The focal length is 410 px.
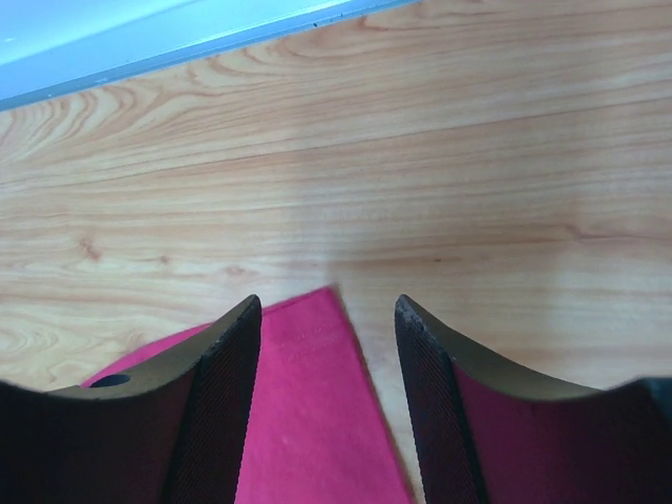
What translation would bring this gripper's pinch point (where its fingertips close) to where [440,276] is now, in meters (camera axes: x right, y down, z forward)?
(0.044, -0.010, 0.010)

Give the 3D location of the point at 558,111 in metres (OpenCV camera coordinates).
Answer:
(0.078, -0.048, 0.138)

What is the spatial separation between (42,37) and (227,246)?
159 mm

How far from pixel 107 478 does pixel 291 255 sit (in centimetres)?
13.2

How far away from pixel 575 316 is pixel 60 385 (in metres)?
0.29

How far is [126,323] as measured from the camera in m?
0.23

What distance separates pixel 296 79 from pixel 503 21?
0.08 metres

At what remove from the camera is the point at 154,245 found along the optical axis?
0.701ft

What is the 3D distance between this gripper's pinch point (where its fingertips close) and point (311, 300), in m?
0.03

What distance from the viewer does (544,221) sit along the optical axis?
5.63 inches

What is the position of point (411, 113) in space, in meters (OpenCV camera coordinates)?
(0.031, -0.053, 0.157)

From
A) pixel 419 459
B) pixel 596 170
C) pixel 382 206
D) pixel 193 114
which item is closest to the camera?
pixel 419 459

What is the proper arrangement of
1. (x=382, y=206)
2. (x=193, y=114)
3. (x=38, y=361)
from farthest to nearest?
1. (x=38, y=361)
2. (x=193, y=114)
3. (x=382, y=206)

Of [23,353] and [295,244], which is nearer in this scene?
[295,244]

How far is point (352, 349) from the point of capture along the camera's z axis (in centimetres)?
17.5

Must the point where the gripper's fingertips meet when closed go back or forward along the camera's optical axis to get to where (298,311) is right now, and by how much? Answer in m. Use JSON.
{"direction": "forward", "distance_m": 0.034}

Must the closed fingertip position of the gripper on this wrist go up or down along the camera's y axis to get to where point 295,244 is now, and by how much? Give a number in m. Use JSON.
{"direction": "up", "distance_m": 0.023}

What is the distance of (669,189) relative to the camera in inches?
5.07

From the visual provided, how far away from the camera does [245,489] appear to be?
20.4 centimetres

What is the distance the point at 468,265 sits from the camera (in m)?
0.15

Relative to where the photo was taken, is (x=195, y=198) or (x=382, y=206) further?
(x=195, y=198)

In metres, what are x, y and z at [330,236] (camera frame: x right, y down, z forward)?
(-0.001, -0.006, 0.175)

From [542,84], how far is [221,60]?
5.40 inches

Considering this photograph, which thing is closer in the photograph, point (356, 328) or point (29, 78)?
point (356, 328)

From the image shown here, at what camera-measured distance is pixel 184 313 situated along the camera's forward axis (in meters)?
0.21

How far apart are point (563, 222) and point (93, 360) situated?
25.6cm

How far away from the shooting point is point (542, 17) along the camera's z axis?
138 millimetres
